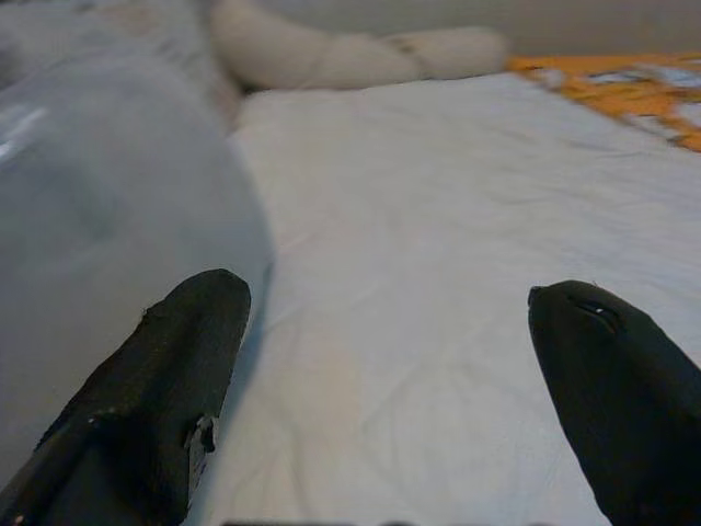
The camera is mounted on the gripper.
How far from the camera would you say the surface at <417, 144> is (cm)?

79 cm.

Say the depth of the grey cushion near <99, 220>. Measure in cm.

20 cm.

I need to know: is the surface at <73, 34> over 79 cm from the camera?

No.

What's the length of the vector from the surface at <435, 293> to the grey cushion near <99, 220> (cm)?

31 cm.

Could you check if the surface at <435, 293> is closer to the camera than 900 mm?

Yes.

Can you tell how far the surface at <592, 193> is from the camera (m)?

0.60 m.

